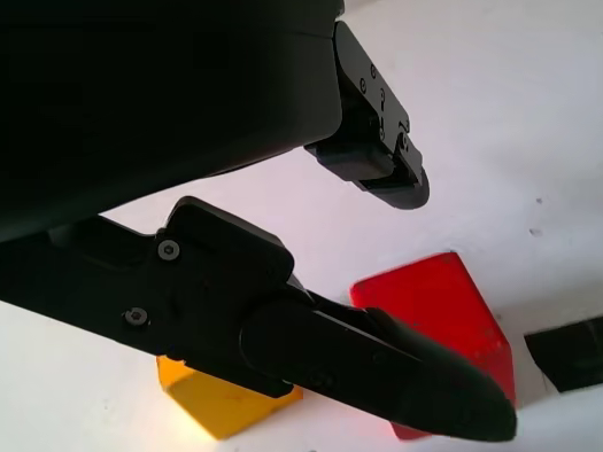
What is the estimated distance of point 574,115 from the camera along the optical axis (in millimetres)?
295

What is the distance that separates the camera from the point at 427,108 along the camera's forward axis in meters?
0.353

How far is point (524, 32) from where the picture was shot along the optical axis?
386 mm

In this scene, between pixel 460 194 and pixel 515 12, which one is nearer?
pixel 460 194

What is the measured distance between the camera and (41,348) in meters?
0.314

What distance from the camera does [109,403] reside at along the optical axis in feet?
0.855

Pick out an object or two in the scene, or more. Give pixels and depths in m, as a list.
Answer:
- yellow block (217, 399): 0.204 m

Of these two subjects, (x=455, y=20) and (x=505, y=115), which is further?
(x=455, y=20)

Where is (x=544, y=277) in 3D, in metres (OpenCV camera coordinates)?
(0.120, 0.025, 0.221)

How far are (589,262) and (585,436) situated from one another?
86mm

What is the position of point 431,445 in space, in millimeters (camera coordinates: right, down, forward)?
(54, 92, 187)

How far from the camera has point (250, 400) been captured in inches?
8.34

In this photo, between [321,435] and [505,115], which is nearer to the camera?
[321,435]

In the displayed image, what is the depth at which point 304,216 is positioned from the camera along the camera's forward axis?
12.33 inches

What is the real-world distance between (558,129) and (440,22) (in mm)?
213

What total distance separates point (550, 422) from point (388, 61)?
13.49 inches

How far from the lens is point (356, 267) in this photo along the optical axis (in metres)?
0.266

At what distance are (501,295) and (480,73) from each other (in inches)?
8.55
